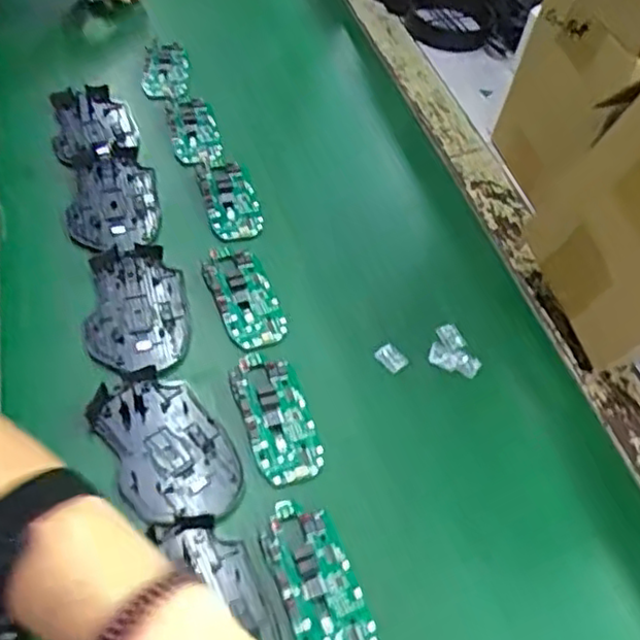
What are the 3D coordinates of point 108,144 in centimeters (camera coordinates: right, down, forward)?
(-16.7, -13.8, 54.1)

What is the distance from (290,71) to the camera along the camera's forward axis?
2.645ft

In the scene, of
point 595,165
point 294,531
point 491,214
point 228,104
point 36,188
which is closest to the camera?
point 294,531

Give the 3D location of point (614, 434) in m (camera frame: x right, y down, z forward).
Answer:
(0.202, 0.078, 0.488)

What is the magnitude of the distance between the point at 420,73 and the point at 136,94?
26.7 cm

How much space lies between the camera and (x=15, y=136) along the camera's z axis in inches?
20.51

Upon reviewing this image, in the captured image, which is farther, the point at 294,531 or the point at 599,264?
the point at 599,264

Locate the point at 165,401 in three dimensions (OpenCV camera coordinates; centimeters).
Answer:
(-10.1, 5.3, 45.6)

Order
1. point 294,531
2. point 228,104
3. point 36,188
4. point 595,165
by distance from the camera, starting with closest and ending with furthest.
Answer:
point 294,531 → point 595,165 → point 36,188 → point 228,104

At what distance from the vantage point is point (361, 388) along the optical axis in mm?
527

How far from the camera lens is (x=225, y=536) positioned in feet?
1.358

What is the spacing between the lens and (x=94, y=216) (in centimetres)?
51.6

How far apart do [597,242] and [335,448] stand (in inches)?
9.11

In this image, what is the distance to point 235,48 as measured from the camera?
781 mm

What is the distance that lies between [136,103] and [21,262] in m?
0.175

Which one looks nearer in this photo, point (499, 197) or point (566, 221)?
point (566, 221)

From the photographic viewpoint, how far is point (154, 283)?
503 mm

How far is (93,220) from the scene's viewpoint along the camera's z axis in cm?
51.5

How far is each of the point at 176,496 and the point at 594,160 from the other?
341mm

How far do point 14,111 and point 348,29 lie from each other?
1.301 ft

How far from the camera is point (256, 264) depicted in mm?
524

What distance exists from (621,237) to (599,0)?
0.174 m

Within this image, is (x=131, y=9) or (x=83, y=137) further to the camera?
(x=131, y=9)
